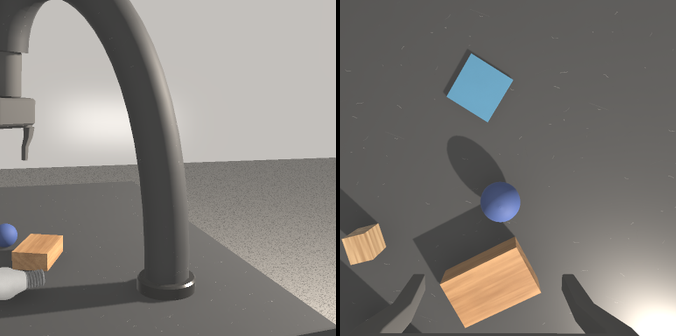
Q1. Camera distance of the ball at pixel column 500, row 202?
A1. 260 millimetres

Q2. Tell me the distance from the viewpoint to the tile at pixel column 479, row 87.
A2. 283 millimetres

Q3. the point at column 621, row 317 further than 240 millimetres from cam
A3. Yep

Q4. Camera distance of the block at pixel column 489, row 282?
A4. 285 millimetres

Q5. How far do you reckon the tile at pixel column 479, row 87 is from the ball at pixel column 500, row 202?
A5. 125 millimetres

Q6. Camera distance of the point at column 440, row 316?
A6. 321 millimetres

